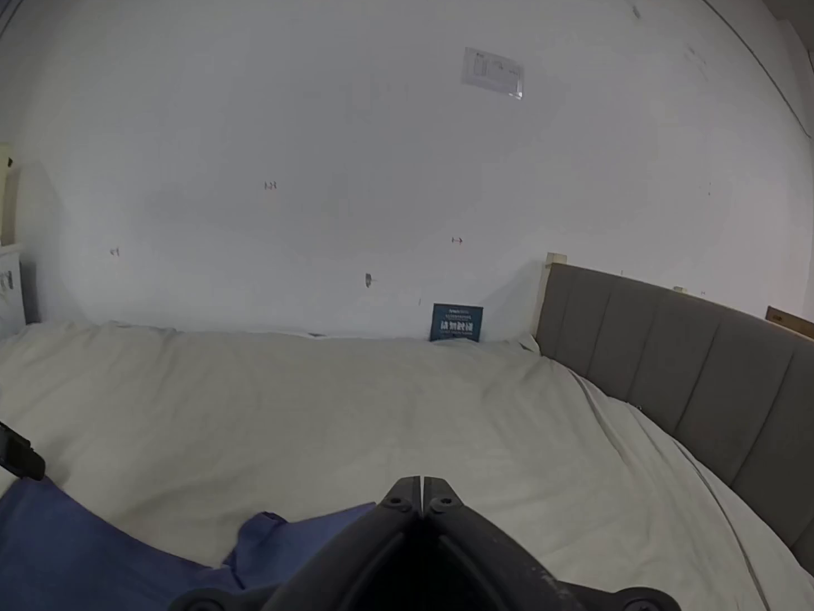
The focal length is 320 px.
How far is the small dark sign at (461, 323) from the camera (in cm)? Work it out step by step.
True size ≈ 17.4 cm
Endpoints: (432, 322), (480, 325)
Size in the image = √((480 − 432)² + (325 − 322)²) = 48 px
Depth = focal length × true size / size in the image = 320 × 17.4 / 48 = 116.0 cm
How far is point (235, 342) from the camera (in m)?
0.786
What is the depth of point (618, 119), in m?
0.951
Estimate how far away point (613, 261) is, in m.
1.150
